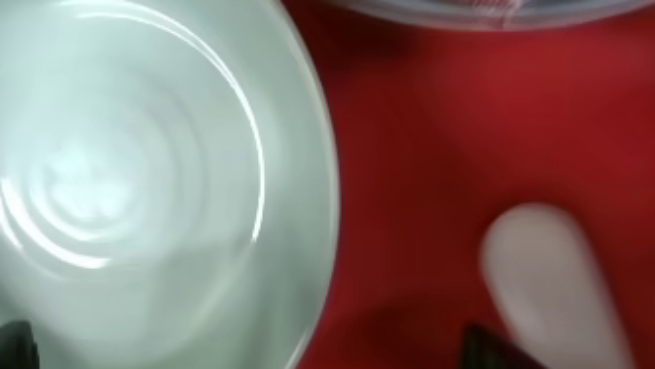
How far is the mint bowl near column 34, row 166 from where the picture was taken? Looks like 156mm.
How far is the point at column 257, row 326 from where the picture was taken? Looks like 140mm.
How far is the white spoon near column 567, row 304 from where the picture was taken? Looks like 153mm.
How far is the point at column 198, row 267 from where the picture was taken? Looks like 157mm.
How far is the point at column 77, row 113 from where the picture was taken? Looks like 154mm.
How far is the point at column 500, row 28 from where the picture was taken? Looks like 152mm.
